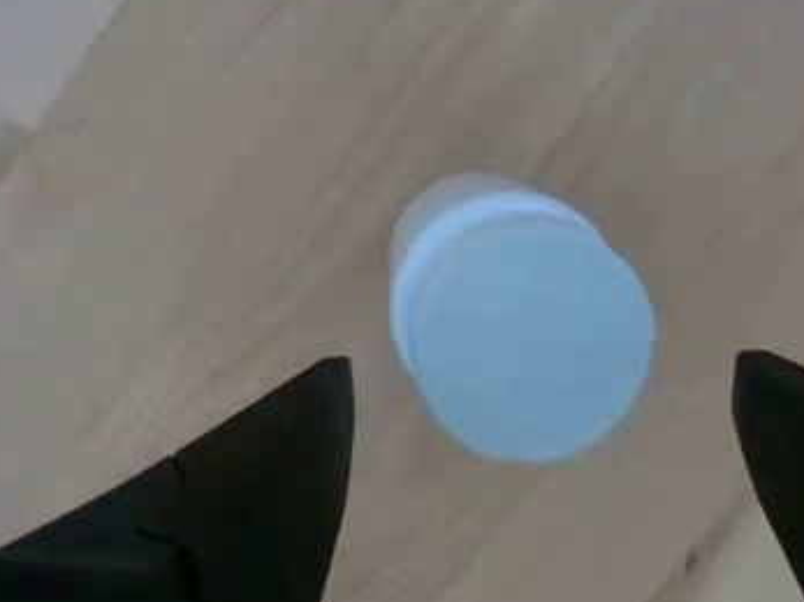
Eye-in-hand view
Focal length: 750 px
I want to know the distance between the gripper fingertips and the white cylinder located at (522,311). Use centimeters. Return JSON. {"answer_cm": 1.1}
